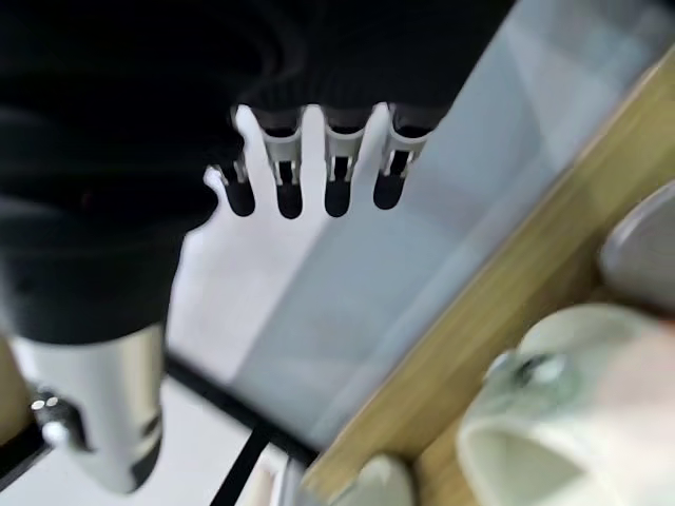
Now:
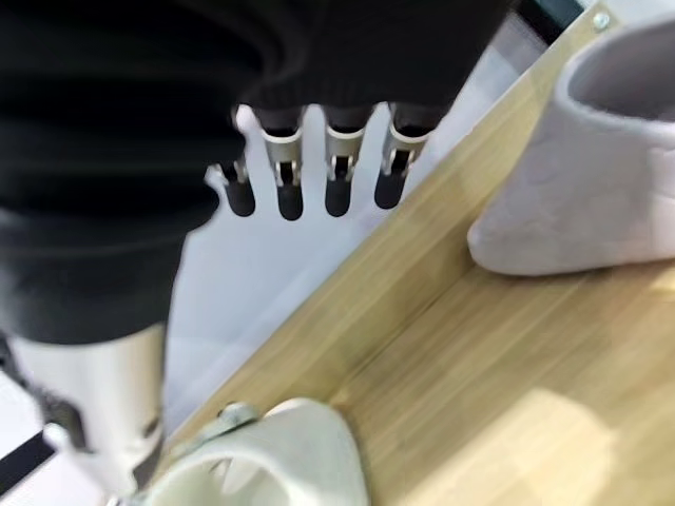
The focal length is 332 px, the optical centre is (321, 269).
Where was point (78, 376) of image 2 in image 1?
on the gripper
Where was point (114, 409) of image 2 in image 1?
on the gripper
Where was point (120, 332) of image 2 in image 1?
on the gripper
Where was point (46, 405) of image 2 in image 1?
on the gripper
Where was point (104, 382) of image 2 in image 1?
on the gripper
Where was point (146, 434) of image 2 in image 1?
on the gripper
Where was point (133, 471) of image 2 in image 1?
on the gripper
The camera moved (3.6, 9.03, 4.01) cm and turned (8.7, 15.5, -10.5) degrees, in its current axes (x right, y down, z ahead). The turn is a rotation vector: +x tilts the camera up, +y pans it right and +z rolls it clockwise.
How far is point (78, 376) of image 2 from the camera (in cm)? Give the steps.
Same point in image 1: it moves with the camera, so can't triangulate
Depth by eye ~ 6.6 cm
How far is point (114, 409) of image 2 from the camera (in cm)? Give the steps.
Same point in image 1: it moves with the camera, so can't triangulate
Depth by eye ~ 7.3 cm
